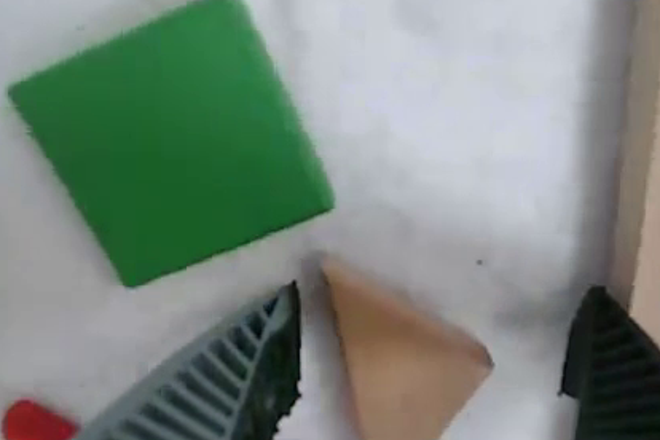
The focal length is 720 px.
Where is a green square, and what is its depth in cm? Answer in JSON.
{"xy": [171, 133], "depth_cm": 10.4}
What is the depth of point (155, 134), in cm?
10.4
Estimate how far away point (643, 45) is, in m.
0.106
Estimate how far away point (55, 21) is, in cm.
10.7
